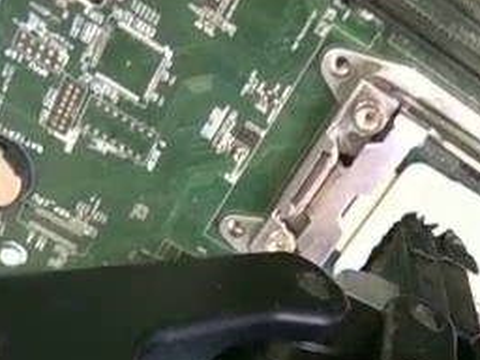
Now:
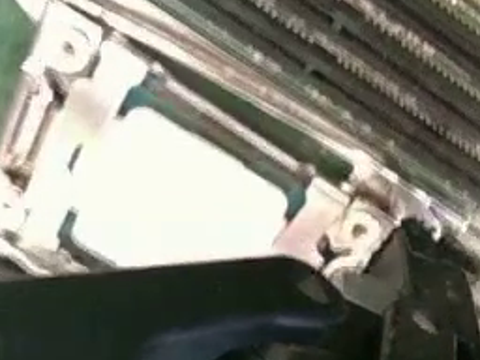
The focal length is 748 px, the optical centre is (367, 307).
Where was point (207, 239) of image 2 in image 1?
hidden
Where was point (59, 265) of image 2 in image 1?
hidden
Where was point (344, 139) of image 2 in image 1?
out of view
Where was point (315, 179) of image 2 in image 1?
out of view
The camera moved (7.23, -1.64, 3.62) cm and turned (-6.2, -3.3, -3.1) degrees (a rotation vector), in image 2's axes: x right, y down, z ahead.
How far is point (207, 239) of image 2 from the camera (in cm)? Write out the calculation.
In image 1: hidden, so can't triangulate
Depth by eye ~ 16.9 cm
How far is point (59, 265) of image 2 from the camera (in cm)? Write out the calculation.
In image 1: hidden, so can't triangulate
Depth by eye ~ 18.1 cm
